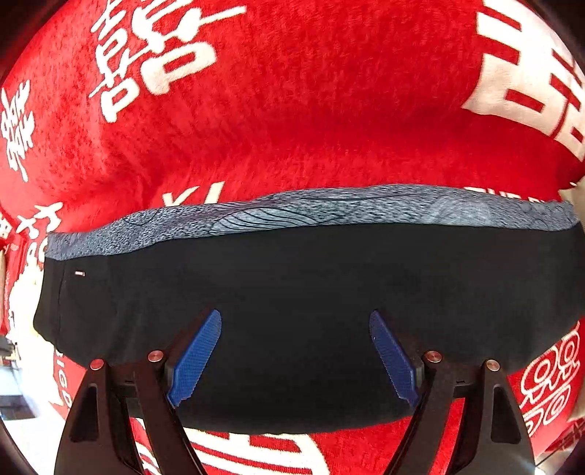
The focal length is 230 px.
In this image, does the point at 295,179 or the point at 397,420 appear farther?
the point at 295,179

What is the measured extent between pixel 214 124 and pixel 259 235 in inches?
4.47

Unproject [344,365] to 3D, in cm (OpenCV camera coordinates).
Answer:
(3.4, 8.0, 13.7)

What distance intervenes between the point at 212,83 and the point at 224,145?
77mm

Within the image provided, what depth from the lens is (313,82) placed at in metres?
0.136

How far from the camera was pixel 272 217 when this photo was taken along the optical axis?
0.170 m

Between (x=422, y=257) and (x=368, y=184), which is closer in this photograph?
(x=422, y=257)

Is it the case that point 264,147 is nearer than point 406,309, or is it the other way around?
point 406,309

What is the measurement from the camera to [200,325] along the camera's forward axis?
0.303 ft

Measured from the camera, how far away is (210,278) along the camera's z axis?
0.177m

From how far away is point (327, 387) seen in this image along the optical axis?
0.134m

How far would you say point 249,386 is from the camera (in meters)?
0.142

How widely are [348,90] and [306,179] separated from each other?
0.302 feet

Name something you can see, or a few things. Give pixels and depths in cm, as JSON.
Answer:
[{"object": "grey-blue patterned waistband", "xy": [311, 216], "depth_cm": 16.8}, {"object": "red blanket", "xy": [293, 121], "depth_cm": 17.8}, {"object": "black pants", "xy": [311, 300], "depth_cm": 15.8}]

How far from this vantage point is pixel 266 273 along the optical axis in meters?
0.170

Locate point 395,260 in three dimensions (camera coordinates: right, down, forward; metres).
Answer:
(0.075, 0.008, 0.156)

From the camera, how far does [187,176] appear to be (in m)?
0.240

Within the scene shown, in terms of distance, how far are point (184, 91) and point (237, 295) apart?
176mm
